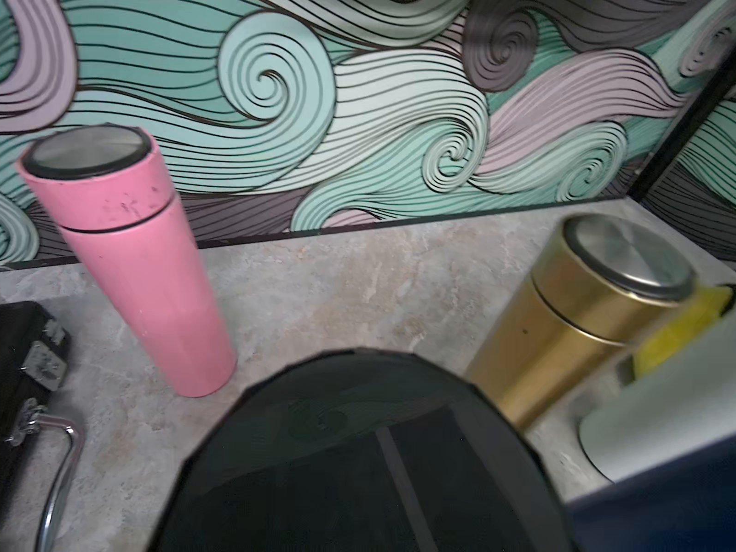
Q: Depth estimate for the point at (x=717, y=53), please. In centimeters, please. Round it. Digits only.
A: 54
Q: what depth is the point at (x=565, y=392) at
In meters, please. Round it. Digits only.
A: 0.19
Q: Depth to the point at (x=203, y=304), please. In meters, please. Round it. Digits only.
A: 0.24
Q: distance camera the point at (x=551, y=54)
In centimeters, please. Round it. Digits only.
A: 46
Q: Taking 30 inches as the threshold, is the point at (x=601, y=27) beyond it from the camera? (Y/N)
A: N
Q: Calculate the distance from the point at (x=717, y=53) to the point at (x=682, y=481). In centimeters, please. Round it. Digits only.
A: 74
